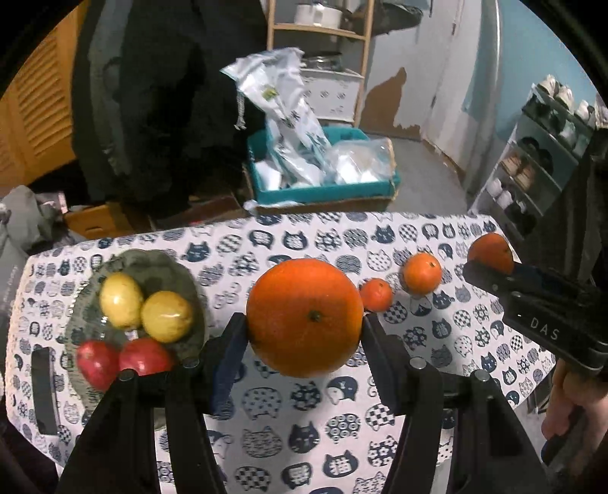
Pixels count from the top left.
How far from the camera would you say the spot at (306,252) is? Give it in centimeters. 34.4
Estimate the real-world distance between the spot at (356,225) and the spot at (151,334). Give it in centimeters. 33.4
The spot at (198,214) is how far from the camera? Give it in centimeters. 68.3
